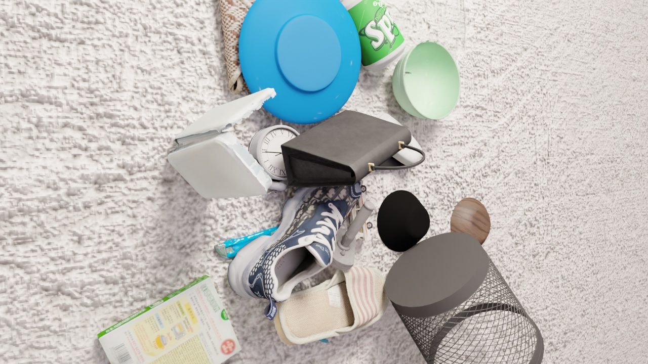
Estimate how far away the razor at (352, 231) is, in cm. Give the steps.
Edge pixels: (367, 200), (341, 270)
Actual size parallel to the image plane: about 12.6 cm
Apparent size = sqrt((367 - 341)^2 + (270 - 200)^2) = 75 px
Focal length: about 460 px
Distance from the camera = focal length * actual size / apparent size = 460 * 12.6 / 75 = 77.3 cm
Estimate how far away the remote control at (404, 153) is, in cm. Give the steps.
Edge pixels: (387, 113), (408, 165)
Actual size parallel to the image plane: about 10.8 cm
Apparent size = sqrt((408 - 387)^2 + (165 - 113)^2) = 56 px
Distance from the camera = focal length * actual size / apparent size = 460 * 10.8 / 56 = 88.7 cm
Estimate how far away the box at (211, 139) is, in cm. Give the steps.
Edge pixels: (273, 88), (203, 196)
Actual size parallel to the image plane: about 17.6 cm
Apparent size = sqrt((273 - 203)^2 + (196 - 88)^2) = 129 px
Distance from the camera = focal length * actual size / apparent size = 460 * 17.6 / 129 = 62.8 cm
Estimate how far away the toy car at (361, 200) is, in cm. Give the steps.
Edge pixels: (360, 181), (370, 235)
Actual size parallel to the image plane: about 10.1 cm
Apparent size = sqrt((370 - 360)^2 + (235 - 181)^2) = 55 px
Distance from the camera = focal length * actual size / apparent size = 460 * 10.1 / 55 = 84.5 cm
